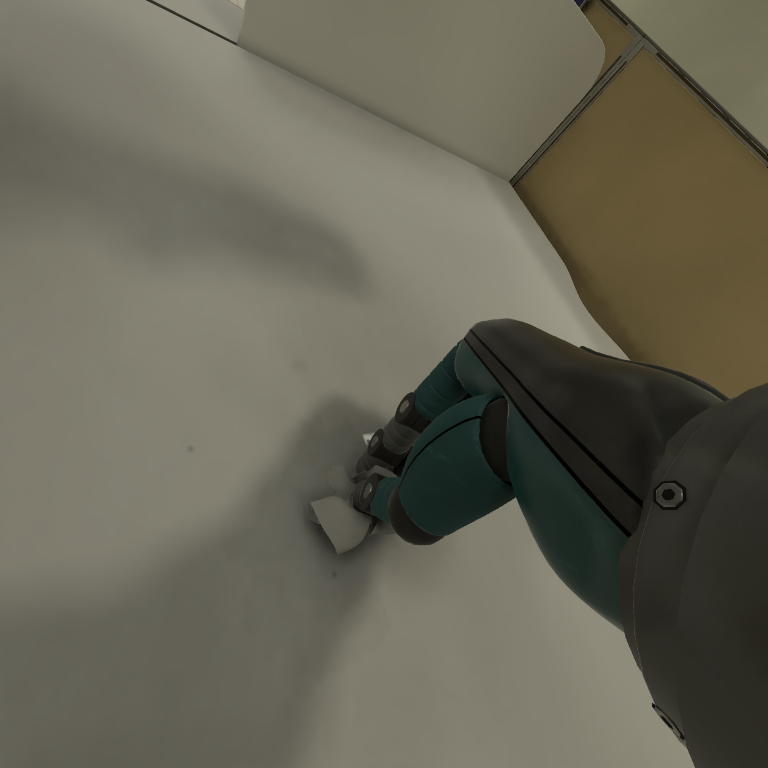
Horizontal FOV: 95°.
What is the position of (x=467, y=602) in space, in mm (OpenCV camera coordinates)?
(44, 115, 185)

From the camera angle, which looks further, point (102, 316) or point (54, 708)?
point (102, 316)

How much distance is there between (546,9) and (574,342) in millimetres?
394

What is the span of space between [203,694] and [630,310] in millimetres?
660

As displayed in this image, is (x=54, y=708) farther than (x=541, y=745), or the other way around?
(x=541, y=745)

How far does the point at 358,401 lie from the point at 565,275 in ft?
1.644

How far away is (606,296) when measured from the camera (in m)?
0.574

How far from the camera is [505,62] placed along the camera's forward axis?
0.452 meters

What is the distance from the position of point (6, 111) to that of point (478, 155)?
572 mm

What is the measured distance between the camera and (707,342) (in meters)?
0.485

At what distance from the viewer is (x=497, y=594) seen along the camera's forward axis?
0.197m

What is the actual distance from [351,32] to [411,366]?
37.5cm

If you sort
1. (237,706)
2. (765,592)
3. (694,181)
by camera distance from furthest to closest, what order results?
(694,181), (237,706), (765,592)

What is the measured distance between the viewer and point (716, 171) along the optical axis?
0.463 meters

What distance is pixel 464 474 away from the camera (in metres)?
0.089

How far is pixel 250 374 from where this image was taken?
18.0 centimetres

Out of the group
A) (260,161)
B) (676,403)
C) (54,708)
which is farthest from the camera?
(260,161)

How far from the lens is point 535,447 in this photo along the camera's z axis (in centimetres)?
6.8

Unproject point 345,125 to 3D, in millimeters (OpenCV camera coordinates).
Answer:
(-43, -285, 387)

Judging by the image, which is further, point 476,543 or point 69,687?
point 476,543

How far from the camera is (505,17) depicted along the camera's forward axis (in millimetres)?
406

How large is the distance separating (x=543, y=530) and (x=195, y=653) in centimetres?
12.6

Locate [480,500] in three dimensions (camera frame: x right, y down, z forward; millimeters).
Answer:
(25, 30, 91)
